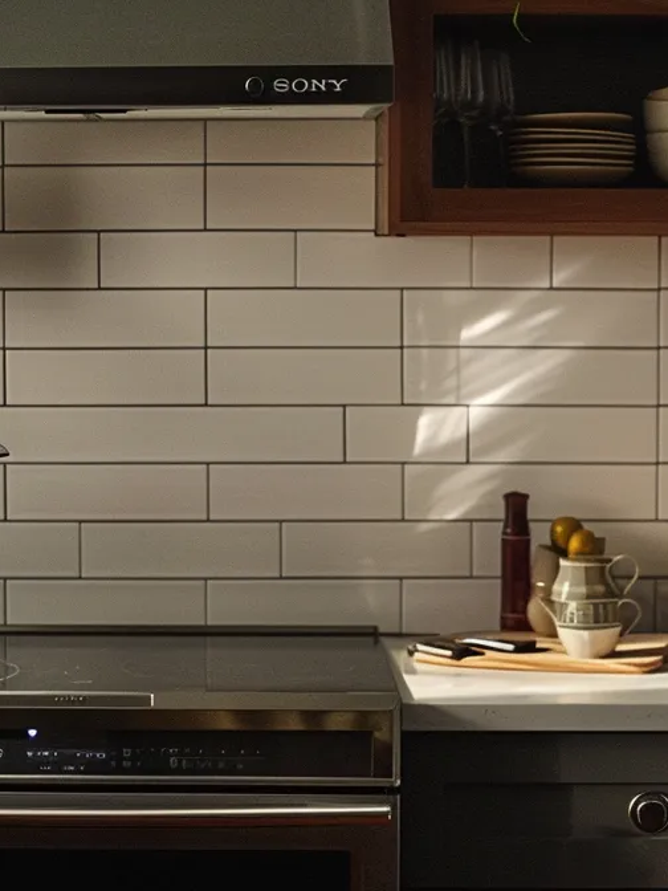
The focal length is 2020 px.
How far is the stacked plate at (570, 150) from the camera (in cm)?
259.4
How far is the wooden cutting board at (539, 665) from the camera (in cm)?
256.1
